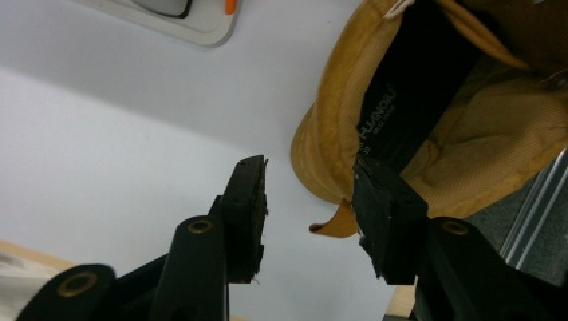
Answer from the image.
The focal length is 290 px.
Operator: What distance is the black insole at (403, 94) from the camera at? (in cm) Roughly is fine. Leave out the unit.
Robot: 24
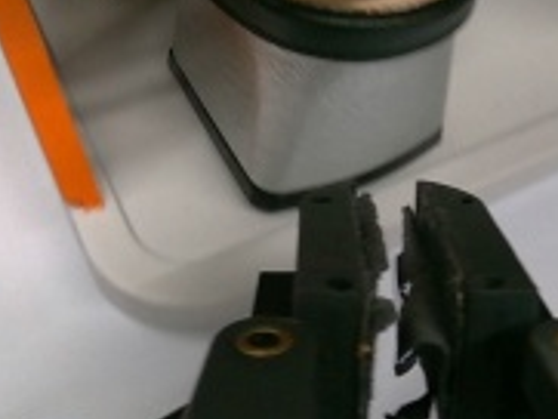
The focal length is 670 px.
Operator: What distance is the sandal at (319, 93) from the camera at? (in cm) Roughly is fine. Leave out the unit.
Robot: 12
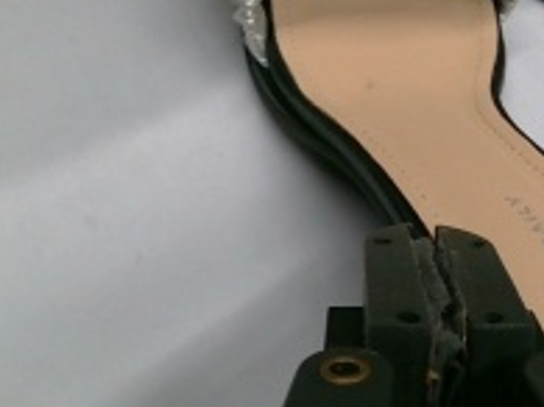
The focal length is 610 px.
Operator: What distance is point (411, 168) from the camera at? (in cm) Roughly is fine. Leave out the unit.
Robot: 15
